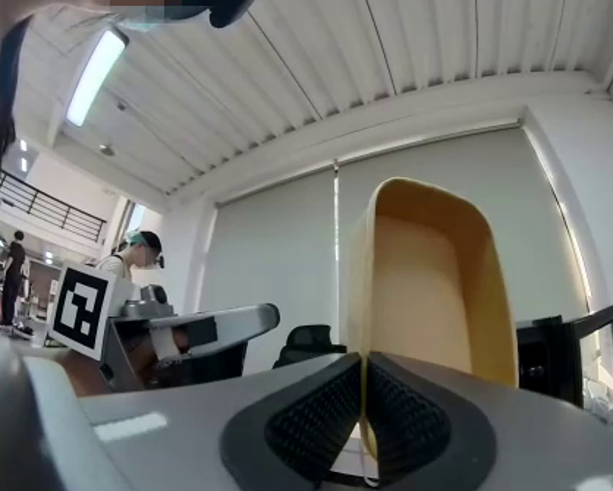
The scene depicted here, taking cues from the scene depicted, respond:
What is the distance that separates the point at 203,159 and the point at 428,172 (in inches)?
106.86

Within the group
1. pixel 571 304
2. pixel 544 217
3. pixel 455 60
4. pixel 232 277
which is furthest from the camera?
pixel 232 277

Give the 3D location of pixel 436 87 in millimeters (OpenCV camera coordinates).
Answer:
(1062, -1441, 1492)

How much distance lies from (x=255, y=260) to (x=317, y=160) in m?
1.22

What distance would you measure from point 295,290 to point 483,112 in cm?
229.5

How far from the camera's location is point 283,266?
2.15 metres

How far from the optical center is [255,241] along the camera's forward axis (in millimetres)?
2487

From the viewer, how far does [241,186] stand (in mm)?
2814

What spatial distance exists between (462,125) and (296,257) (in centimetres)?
195.2

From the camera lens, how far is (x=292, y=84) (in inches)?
70.73

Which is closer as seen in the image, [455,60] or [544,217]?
[544,217]

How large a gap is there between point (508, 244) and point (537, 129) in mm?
1034

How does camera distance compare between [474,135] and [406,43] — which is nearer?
[406,43]

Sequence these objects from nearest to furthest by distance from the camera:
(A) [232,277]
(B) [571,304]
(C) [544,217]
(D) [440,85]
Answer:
(B) [571,304] < (C) [544,217] < (D) [440,85] < (A) [232,277]

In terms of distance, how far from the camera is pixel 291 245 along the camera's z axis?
218.3cm

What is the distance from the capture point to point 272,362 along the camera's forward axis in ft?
6.22

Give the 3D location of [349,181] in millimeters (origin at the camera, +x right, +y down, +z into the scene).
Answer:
(399, -626, 2069)

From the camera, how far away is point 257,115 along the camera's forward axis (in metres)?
2.16

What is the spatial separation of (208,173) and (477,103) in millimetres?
3272

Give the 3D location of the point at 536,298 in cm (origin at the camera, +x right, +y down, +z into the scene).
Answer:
(144.4, 35.5, 91.9)

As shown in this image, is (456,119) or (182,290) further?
(182,290)

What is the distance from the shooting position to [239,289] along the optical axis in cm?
238.9

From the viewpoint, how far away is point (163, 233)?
356.2 centimetres
